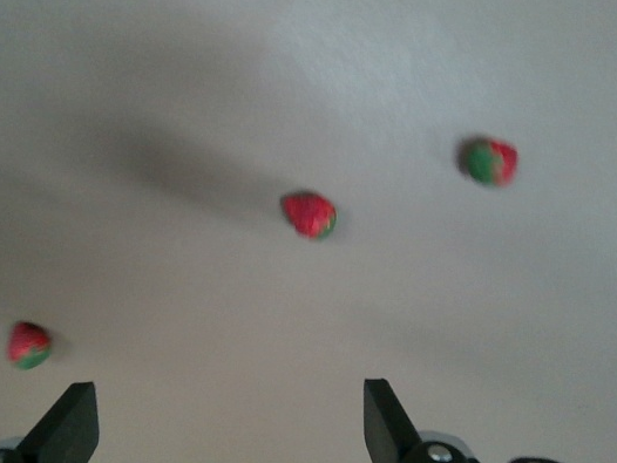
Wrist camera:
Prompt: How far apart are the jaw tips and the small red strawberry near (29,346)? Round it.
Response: 26 centimeters

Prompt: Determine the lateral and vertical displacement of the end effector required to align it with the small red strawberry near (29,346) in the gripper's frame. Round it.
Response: left: 17 centimeters, then down: 6 centimeters

